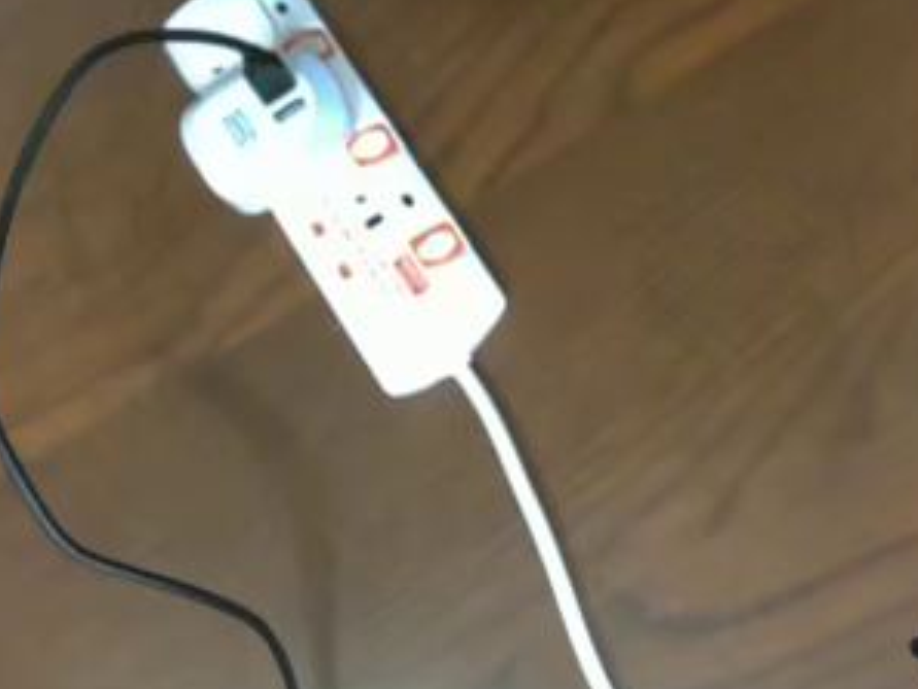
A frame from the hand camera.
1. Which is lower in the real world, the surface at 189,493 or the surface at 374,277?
The surface at 189,493 is lower.
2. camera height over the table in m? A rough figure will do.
It's 0.45 m up.
